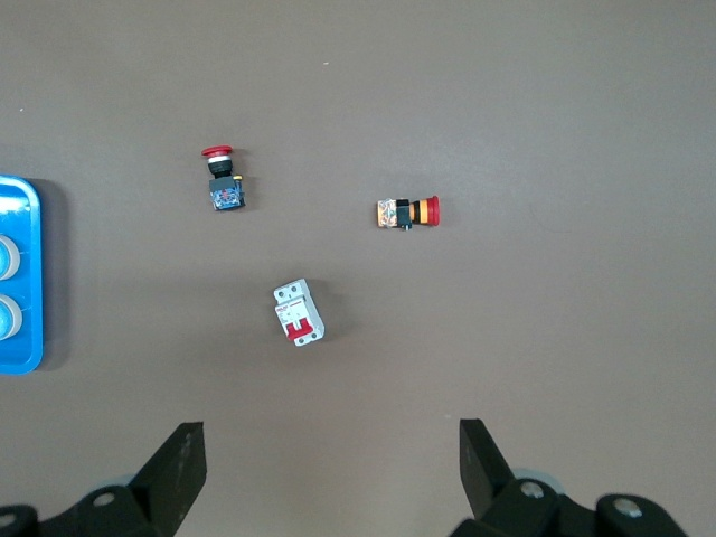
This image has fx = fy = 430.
- From the viewpoint of this shot, is the surface at [336, 313] under 100 cm away? Answer in JSON.
- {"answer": true}
- What's the 3D distance the surface at [199, 384] to the surface at [539, 194]? Give it in cm. Answer in JSON.
- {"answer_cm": 52.4}
- Need depth of the surface at [539, 194] from the camera. Give it in cm. Answer in JSON.
- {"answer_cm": 55.6}
- What's the camera's distance to the surface at [31, 162]? Give it in cm. Answer in JSON.
- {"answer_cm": 57.0}
